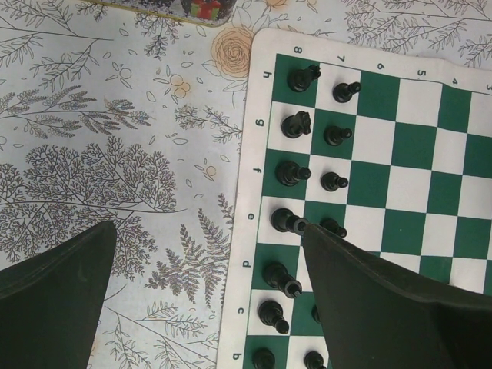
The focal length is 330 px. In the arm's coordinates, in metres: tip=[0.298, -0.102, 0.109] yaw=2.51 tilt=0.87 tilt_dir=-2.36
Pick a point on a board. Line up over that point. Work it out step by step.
Board: at (437, 207)
Spot straight below the gripper: (187, 211)
Gap right in the picture ≈ 0.218 m
Gap up in the picture ≈ 0.000 m
Picture right, in the arm's axes = (cos(yaw), sin(yaw)) = (cos(2.51), sin(2.51)) = (-0.807, 0.590)
Picture up, in the arm's axes = (-sin(yaw), cos(yaw)) = (-0.590, -0.807)
Move = gap right × picture right + gap up × picture up = 0.218 × (-0.807, 0.590) + 0.000 × (-0.590, -0.807) = (-0.176, 0.129) m
Target = tip + move = (0.298, -0.102) + (-0.176, 0.129) = (0.122, 0.027) m
Distance to move = √((-0.176)² + 0.129²) = 0.218 m
Lined up before the move (within 0.02 m)? 0.218 ≥ 0.02, so no
